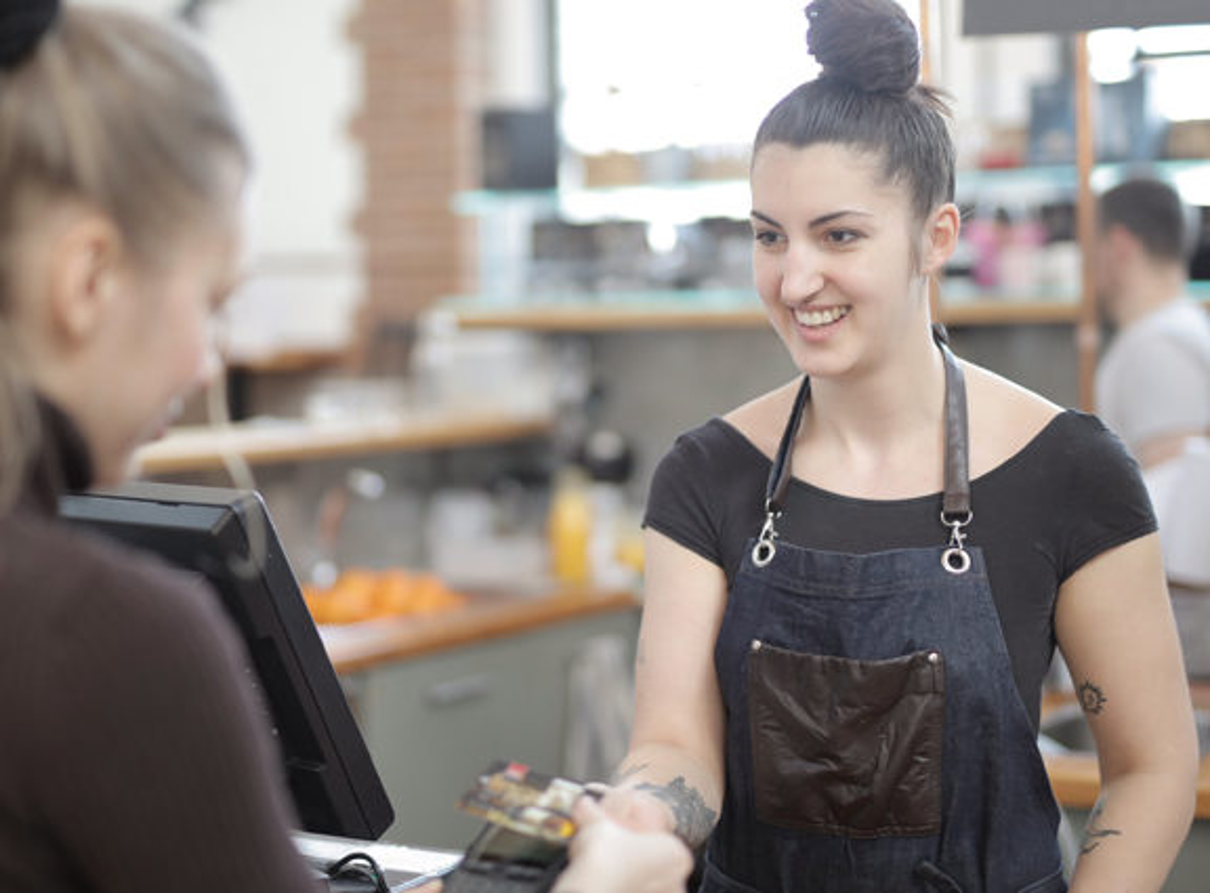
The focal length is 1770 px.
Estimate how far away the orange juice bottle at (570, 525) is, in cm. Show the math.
Edges: (569, 467), (569, 583)
True span ≈ 31.7 cm
Apparent span = 583 - 467 = 116 px
Depth = focal length × true span / apparent span = 1770 × 31.7 / 116 = 483.7 cm
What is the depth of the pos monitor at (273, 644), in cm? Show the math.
Edges: (125, 485), (390, 828)
True span ≈ 36.2 cm
Apparent span = √((390 - 125)² + (828 - 485)²) = 433 px
Depth = focal length × true span / apparent span = 1770 × 36.2 / 433 = 148.0 cm
